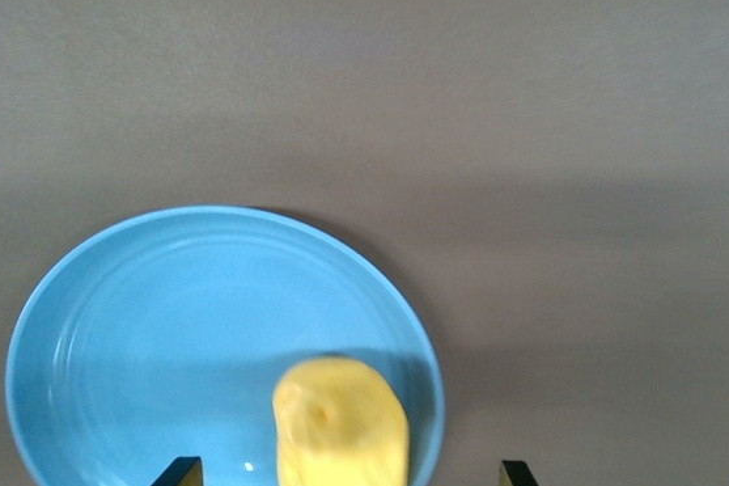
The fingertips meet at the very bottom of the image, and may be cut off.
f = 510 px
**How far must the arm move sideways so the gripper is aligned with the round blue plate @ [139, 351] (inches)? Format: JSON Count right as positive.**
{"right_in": -4.4}

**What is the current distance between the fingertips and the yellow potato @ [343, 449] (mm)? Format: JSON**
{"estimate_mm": 53}

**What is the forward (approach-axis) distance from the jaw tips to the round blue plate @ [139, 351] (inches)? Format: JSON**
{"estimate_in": 3.5}

